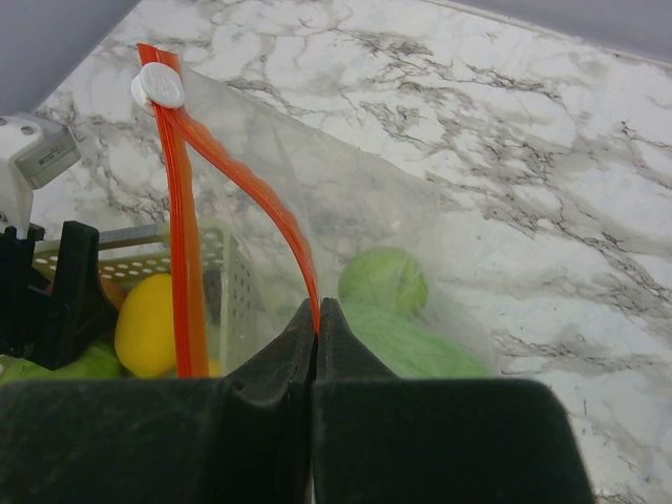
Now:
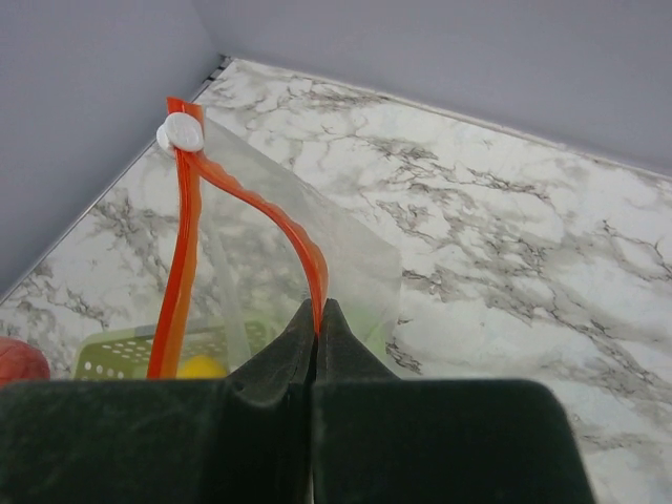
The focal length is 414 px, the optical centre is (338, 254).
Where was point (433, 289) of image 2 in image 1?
[422, 199]
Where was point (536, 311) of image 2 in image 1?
[539, 222]
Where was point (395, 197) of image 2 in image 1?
[382, 98]
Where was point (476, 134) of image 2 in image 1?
[478, 27]
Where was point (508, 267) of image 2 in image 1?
[510, 174]
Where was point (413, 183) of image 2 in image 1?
[403, 81]
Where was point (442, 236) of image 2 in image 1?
[435, 141]
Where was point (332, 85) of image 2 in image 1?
out of view
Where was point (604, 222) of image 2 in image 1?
[622, 123]
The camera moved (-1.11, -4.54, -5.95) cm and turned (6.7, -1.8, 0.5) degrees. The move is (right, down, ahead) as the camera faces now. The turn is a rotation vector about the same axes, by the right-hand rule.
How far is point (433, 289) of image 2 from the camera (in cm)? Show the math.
Match in image 1: (422, 199)
Lens distortion: small
Corrected for the turn = (422, 199) rotated by (-6.7, 1.8, -0.5) degrees = (435, 247)
Shift in y = 247 − 289 = -42 px
Pixels from centre = 247 − 254 = -7 px
Depth = (focal length × move down − pixels from centre × move ahead) ÷ shift = (414 × (-4.54) − (-7) × (-5.95)) ÷ (-42) = (-1879.56 − 41.65) ÷ (-42) = -1921.21 ÷ (-42) = 45.7 cm
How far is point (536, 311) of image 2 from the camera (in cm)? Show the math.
Match in image 1: (539, 222)
Lens distortion: small
Corrected for the turn = (539, 222) rotated by (-6.7, 1.8, -0.5) degrees = (555, 269)
Shift in y = 269 − 311 = -42 px
Pixels from centre = 269 − 254 = 15 px
Depth = (focal length × move down − pixels from centre × move ahead) ÷ shift = (414 × (-4.54) − 15 × (-5.95)) ÷ (-42) = (-1879.56 − (-89.25)) ÷ (-42) = -1790.31 ÷ (-42) = 42.6 cm
